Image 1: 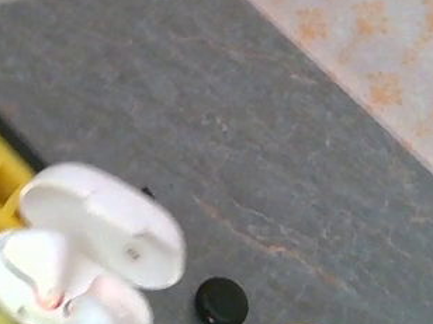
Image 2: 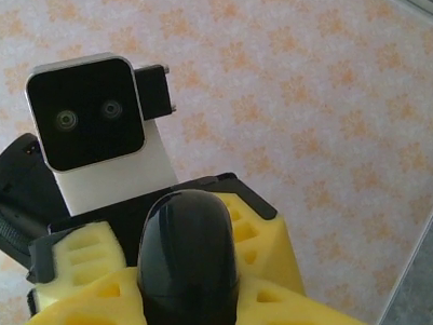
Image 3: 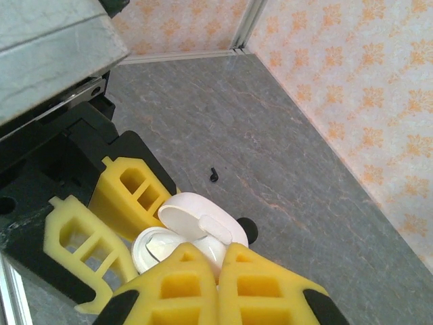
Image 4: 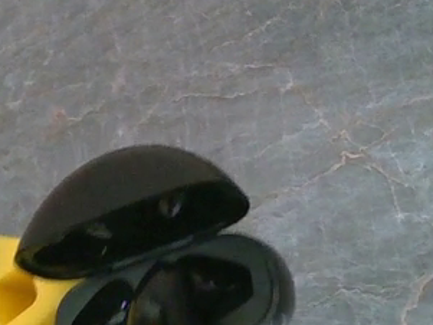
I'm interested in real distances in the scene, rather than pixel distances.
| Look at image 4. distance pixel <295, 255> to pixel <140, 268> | 299 millimeters |
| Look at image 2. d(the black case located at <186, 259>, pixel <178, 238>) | 5 millimeters |
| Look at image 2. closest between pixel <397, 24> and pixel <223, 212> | pixel <223, 212> |
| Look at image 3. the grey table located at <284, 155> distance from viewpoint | 637 millimeters |
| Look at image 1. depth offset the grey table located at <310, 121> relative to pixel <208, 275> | 191 millimeters |
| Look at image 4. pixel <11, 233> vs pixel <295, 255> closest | pixel <295, 255> |
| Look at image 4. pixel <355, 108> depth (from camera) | 391 millimeters |
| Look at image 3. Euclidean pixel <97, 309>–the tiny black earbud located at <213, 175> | 437 millimeters |
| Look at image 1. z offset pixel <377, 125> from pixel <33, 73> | 144 millimeters |
